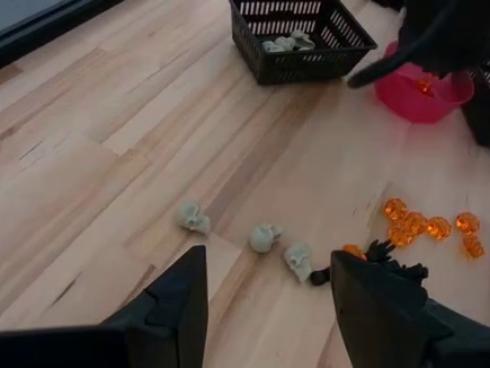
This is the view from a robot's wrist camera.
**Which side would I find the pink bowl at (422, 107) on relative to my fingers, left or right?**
Right.

